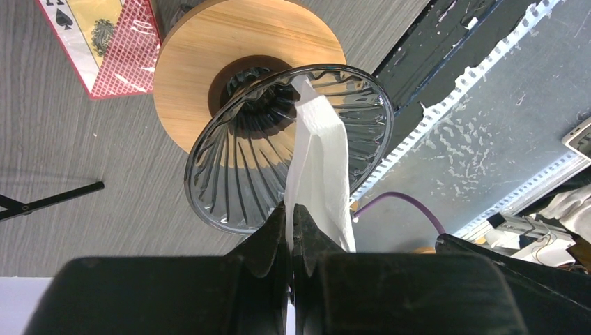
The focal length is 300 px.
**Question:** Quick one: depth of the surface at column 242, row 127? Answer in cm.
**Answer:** 20.0 cm.

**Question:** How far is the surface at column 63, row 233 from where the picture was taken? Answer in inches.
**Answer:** 14.2 in.

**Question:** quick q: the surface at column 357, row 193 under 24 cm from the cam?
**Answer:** No.

